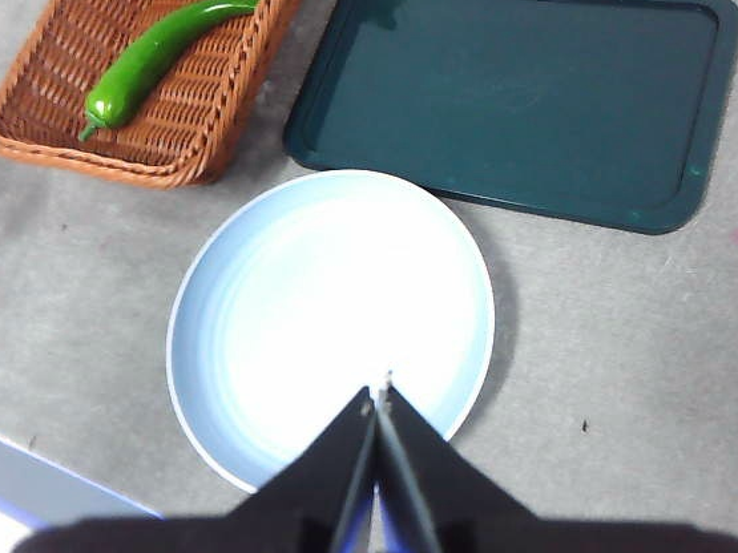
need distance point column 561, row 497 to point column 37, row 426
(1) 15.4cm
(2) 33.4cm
2
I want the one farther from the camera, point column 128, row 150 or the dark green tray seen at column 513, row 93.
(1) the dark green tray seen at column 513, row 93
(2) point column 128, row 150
2
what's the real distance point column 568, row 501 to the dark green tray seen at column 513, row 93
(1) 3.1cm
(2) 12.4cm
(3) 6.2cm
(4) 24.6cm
4
